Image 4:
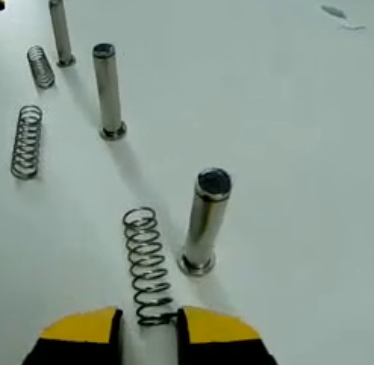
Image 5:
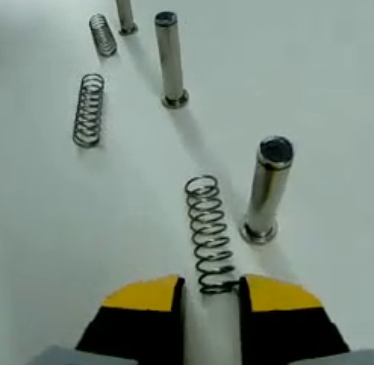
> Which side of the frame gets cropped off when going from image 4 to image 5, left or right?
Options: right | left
right
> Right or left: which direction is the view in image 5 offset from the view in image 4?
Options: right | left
left
